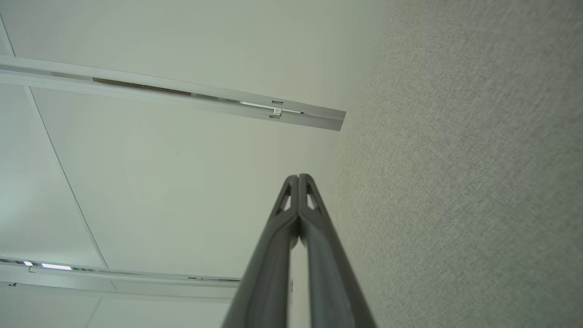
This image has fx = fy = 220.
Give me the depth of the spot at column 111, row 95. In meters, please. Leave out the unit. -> 0.692
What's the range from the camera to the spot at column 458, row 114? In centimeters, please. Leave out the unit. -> 17.1
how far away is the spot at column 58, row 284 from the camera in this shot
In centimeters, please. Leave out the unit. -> 120.0
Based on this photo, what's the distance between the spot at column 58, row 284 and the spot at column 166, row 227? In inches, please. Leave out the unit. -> 34.1
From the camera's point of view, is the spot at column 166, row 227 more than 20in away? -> yes
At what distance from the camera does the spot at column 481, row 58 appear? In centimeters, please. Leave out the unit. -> 15.7
